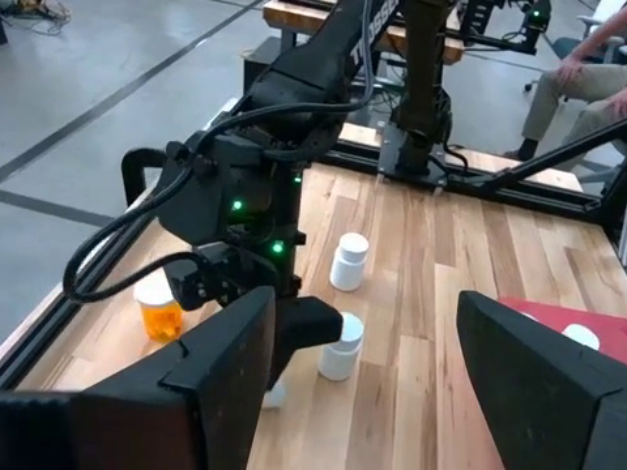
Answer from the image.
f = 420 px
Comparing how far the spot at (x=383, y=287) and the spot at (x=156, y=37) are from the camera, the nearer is the spot at (x=383, y=287).
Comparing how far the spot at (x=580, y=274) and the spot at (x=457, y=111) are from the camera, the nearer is the spot at (x=580, y=274).
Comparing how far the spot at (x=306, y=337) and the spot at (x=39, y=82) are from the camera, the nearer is the spot at (x=306, y=337).
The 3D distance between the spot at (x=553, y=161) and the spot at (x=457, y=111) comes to 99.2 in.
